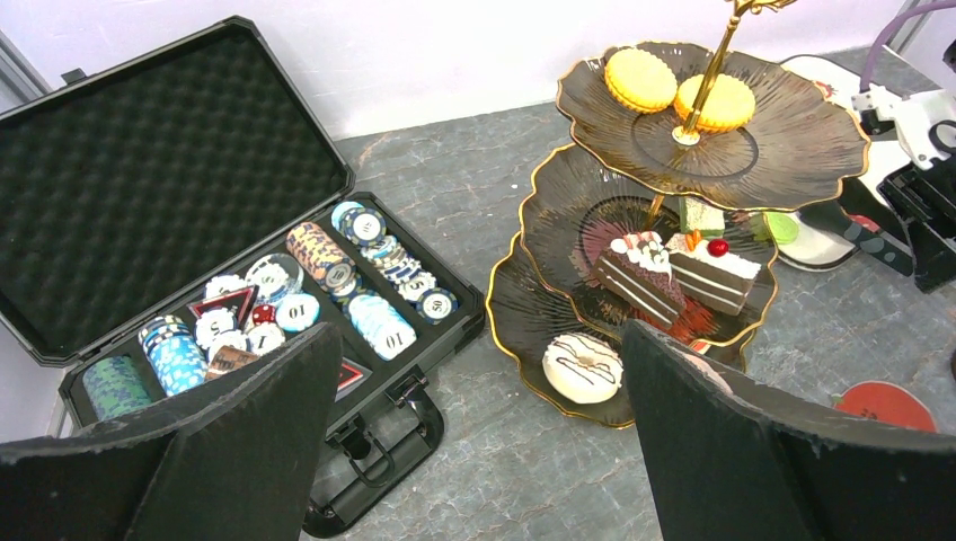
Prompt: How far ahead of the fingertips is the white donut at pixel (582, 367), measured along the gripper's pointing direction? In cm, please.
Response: 11.9 cm

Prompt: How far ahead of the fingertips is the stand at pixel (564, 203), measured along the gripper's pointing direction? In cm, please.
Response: 20.8 cm

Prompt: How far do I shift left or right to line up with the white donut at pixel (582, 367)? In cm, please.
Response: 8.5 cm right

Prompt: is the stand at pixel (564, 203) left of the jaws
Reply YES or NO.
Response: NO

